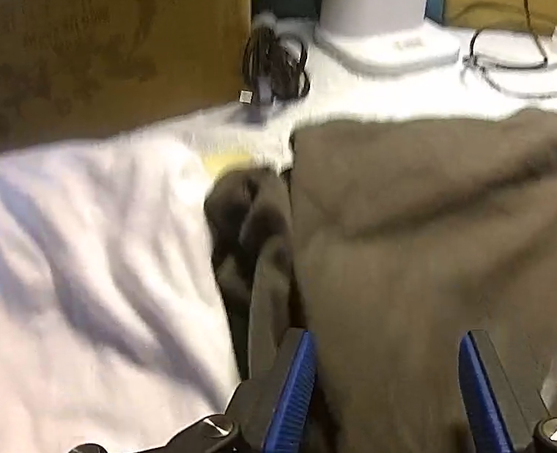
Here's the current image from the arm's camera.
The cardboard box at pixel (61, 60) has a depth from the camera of 0.250 metres.
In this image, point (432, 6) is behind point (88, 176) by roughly 0.172 metres.
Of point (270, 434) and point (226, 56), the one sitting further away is point (226, 56).
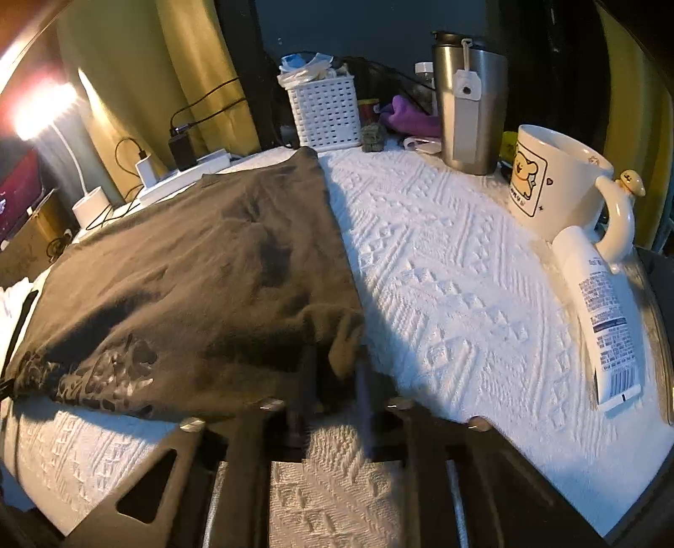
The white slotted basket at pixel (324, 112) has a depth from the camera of 0.313 metres.
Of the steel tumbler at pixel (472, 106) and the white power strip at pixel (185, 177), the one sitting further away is the white power strip.
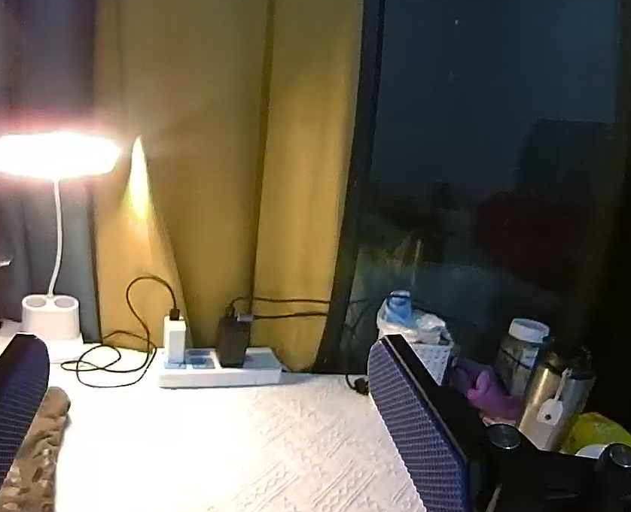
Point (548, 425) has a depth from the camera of 0.475 metres.
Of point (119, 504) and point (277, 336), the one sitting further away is point (277, 336).
